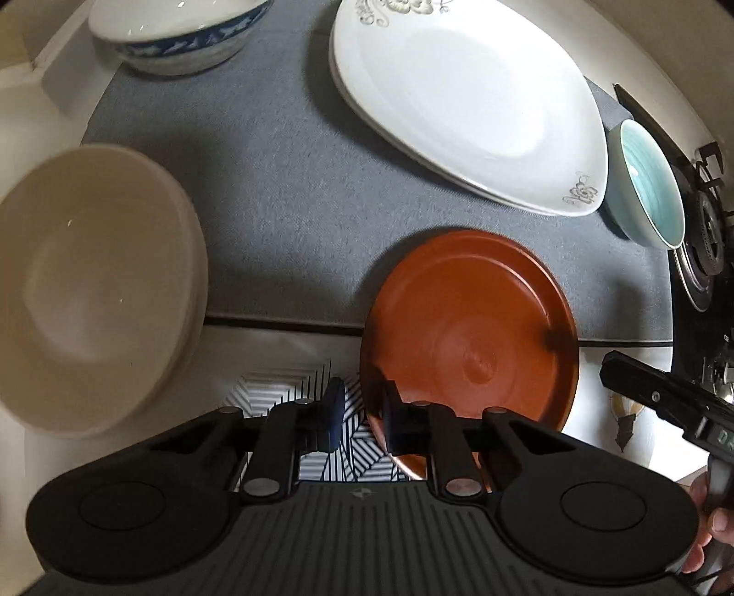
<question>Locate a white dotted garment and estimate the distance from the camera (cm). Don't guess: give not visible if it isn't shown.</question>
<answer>not visible</answer>
